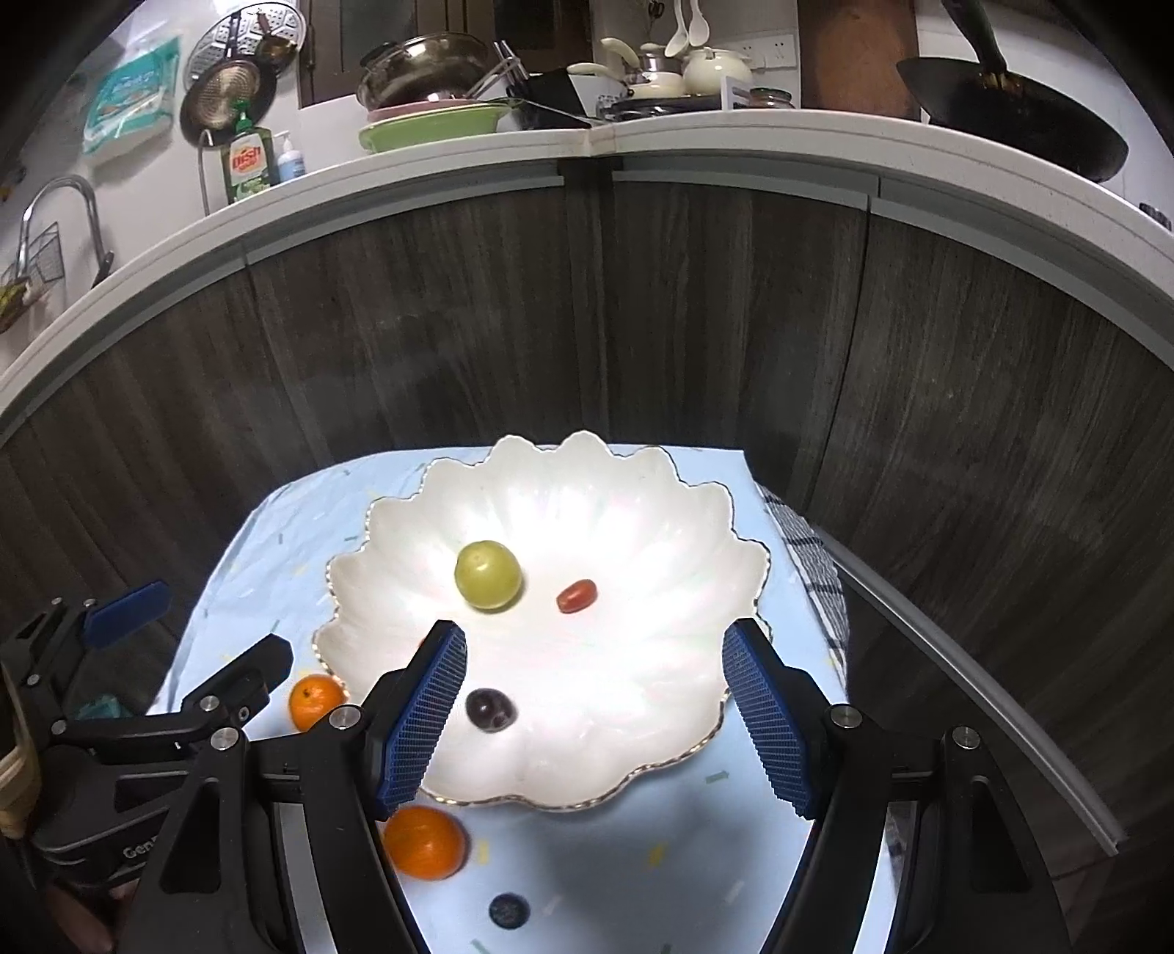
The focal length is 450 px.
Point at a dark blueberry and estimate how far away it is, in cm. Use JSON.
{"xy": [491, 710], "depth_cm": 23.5}
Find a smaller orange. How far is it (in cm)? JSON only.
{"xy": [315, 693], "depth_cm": 23.3}
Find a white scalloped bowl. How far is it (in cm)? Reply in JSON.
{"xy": [617, 690], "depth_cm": 26.4}
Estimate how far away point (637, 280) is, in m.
0.517
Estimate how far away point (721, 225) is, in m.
0.365
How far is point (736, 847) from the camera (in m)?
0.186
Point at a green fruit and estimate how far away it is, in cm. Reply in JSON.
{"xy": [486, 574], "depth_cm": 29.5}
